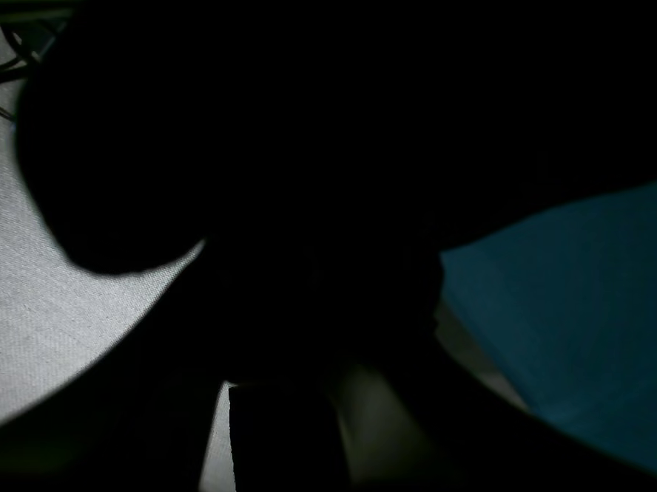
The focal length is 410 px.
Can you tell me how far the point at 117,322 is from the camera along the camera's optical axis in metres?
0.974

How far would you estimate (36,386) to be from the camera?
40.47 inches

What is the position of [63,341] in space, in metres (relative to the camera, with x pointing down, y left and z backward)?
(0.250, 0.690, -0.974)

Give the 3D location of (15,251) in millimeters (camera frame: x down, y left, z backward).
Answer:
(13, 716, -842)

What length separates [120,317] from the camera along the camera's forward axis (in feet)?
3.178

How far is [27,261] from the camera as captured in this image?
0.856 meters

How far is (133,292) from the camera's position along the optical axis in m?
0.941

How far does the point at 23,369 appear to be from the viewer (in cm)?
99.1

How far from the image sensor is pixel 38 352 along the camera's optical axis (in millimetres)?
975

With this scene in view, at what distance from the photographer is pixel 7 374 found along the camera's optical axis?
98.9 cm

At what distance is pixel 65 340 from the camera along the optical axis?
0.972 meters

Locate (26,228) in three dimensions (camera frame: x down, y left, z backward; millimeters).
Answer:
(-39, 671, -822)
